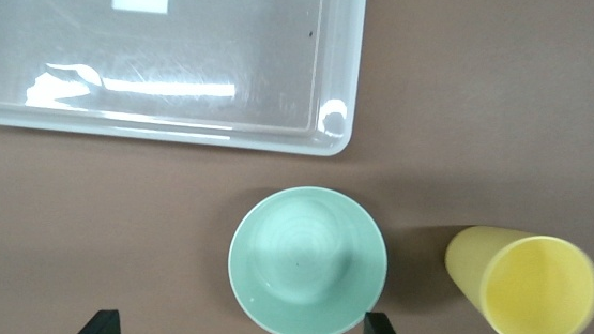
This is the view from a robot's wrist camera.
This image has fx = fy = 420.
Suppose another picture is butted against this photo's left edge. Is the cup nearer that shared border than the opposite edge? No
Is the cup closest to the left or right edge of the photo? Right
